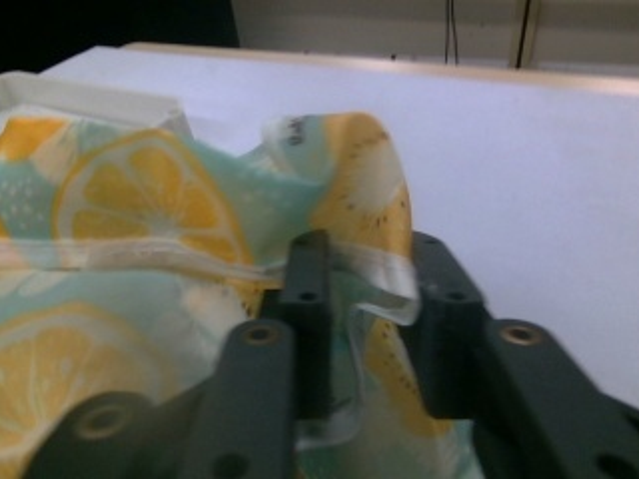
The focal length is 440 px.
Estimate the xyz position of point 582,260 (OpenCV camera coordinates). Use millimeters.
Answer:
(140, 11, 228)

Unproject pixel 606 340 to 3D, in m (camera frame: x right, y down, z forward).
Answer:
(0.129, 0.045, 0.192)

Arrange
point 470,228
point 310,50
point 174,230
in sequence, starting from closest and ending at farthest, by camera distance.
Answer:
point 174,230, point 470,228, point 310,50

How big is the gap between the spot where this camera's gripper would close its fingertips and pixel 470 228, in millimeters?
167

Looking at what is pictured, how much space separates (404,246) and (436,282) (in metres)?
0.016

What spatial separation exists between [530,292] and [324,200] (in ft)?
0.518

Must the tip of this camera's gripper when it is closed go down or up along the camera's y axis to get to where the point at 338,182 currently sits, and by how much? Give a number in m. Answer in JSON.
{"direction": "up", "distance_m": 0.020}

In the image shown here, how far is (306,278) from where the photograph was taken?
0.082m

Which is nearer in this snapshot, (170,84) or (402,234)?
(402,234)

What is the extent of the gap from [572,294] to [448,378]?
17.2 centimetres

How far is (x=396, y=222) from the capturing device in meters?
0.098

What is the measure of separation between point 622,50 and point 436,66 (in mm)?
1116

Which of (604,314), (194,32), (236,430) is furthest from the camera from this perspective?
(194,32)

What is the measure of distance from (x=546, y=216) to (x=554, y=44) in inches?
51.59

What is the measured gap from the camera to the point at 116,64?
0.594 meters

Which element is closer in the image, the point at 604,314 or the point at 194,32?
the point at 604,314

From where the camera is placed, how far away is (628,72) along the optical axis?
4.107 ft

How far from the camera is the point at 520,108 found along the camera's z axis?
35.3cm

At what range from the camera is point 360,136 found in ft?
0.358

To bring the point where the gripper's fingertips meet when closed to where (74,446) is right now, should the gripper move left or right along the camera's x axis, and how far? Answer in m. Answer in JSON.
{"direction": "left", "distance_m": 0.039}

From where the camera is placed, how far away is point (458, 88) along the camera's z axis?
393 mm

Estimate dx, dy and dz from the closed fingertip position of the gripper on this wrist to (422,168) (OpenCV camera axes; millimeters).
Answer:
(64, -57, 199)

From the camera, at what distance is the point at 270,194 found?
0.109 metres

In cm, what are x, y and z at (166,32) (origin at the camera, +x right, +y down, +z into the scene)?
(-42.5, -57.7, 120.8)

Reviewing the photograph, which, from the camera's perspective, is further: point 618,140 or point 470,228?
point 618,140

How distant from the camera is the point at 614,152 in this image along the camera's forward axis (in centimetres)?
29.2

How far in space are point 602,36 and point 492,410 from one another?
1.519 meters
